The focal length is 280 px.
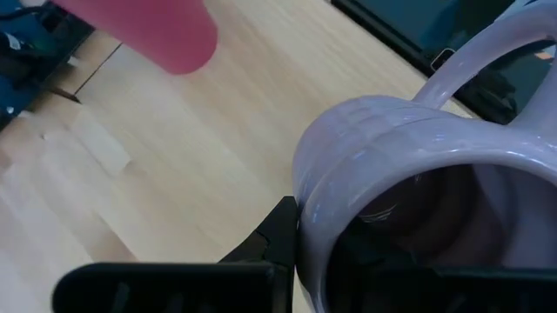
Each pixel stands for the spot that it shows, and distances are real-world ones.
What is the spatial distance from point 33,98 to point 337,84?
439 mm

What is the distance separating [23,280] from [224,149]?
0.339 meters

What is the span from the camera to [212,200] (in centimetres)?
36.6

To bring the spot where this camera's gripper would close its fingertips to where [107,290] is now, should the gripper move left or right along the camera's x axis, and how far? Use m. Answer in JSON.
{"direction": "left", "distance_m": 0.032}

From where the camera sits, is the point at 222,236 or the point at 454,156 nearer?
the point at 454,156

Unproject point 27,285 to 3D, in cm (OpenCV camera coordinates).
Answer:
(-35.2, 17.5, 38.8)

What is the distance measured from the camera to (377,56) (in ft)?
1.175

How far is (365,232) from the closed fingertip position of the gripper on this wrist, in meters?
0.038

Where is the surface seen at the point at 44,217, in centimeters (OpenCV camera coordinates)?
(-33.8, 8.4, 39.9)

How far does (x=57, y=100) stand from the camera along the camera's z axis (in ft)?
1.386

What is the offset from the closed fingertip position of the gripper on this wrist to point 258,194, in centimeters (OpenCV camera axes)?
(-3.9, 2.5, 24.8)

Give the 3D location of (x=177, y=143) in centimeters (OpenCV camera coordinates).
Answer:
(-14.0, -2.3, 38.4)

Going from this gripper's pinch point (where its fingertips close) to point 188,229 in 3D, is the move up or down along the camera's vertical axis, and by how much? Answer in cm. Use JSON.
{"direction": "down", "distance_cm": 7.3}

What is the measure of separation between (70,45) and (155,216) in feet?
0.945

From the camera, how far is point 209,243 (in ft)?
1.177

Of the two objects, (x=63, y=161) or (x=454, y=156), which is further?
(x=63, y=161)

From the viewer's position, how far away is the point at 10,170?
1.372ft

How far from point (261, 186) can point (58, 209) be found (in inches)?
11.70

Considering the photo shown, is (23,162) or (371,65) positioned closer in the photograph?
(371,65)

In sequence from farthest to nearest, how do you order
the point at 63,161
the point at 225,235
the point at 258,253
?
the point at 63,161 > the point at 225,235 > the point at 258,253

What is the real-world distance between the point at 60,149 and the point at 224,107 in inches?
10.12

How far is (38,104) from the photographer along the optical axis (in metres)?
0.426

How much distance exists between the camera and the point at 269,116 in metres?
0.369

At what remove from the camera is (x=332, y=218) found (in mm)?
79

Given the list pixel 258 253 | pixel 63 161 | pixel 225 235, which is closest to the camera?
pixel 258 253

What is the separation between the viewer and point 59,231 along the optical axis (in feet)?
1.288
